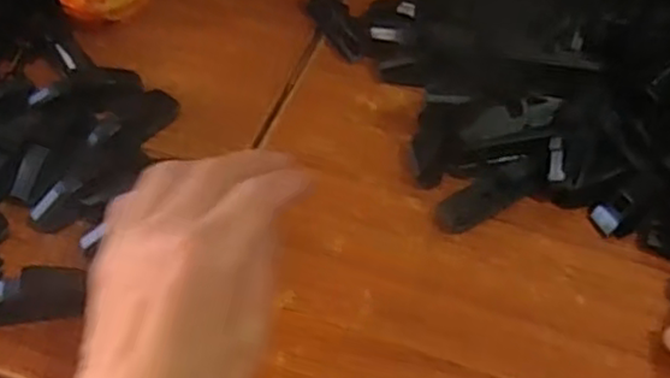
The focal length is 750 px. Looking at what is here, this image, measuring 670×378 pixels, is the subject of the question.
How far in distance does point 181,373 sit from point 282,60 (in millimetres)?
279

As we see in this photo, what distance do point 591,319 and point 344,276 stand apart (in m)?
0.133

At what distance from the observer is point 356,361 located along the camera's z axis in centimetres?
38.2

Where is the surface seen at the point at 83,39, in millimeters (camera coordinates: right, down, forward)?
(-179, -107, 533)

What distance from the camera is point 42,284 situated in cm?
39.7

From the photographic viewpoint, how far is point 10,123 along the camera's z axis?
468 millimetres

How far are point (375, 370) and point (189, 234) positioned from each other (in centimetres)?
13.1

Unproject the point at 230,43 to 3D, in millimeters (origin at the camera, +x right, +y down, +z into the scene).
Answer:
(-75, -104, 539)

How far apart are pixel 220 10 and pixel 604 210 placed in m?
0.310

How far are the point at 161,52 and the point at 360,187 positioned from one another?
18.5 centimetres

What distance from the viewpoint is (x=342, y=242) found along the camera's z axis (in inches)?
16.67

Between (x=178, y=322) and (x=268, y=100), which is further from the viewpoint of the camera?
(x=268, y=100)

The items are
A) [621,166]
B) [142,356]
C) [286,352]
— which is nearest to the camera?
[142,356]

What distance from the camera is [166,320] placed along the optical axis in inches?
11.69

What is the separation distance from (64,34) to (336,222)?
0.256 metres

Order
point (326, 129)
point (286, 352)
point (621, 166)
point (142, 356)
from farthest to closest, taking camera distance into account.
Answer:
point (326, 129)
point (621, 166)
point (286, 352)
point (142, 356)

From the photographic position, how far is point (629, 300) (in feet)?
1.330

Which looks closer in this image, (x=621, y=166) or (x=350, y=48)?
(x=621, y=166)

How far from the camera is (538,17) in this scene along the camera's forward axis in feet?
1.628

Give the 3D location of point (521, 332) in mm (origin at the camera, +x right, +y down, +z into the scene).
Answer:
(97, 75, 394)

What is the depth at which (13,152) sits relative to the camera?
44.9 centimetres

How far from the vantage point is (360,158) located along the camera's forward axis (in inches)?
18.41

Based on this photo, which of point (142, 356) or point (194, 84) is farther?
point (194, 84)
